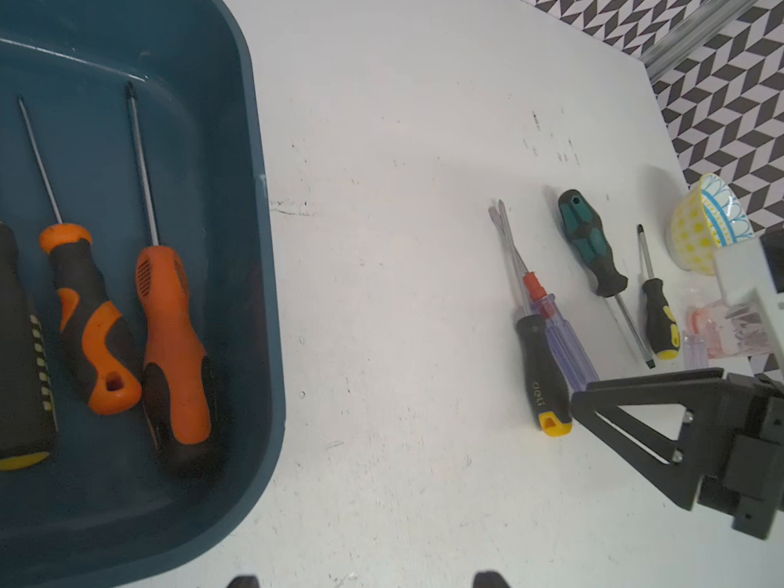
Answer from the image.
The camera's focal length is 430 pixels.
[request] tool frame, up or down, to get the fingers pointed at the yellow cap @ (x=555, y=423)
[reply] Down.
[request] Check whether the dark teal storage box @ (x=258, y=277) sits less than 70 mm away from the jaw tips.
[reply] No.
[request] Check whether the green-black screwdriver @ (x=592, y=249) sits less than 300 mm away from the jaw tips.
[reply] No.
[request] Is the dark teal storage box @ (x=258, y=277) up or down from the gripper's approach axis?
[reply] Up.
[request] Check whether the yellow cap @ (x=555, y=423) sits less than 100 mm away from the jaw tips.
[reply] No.
